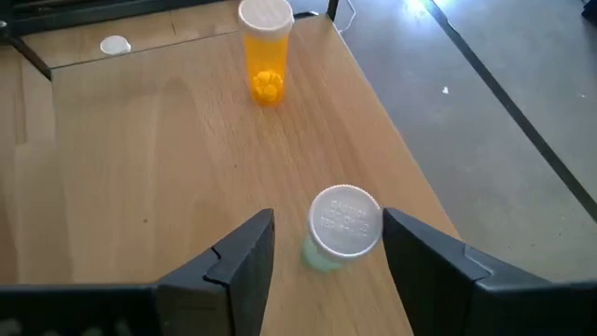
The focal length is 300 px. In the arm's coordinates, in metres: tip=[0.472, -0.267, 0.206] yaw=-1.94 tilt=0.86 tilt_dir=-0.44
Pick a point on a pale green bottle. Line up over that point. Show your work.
Pale green bottle: at (340, 227)
Where the gripper would land: (334, 219)
Error right in the picture ≈ 0.002 m
Error up in the picture ≈ -0.005 m
Picture right, in the arm's axes = (cos(yaw), sin(yaw)) = (cos(-1.94), sin(-1.94)) = (-0.361, -0.933)
Picture up, in the arm's axes = (-sin(yaw), cos(yaw)) = (0.933, -0.361)
Move = error right · picture right + error up · picture up = 0.002 · (-0.361, -0.933) + (-0.005) · (0.933, -0.361) = (-0.005, 0.000) m
Goal = tip + move = (0.472, -0.267) + (-0.005, 0.000) = (0.467, -0.267) m
Distance to move = √((-0.005)² + 0.000²) = 0.005 m
Lined up to begin with (within 0.02 m)? 0.005 < 0.02, so yes
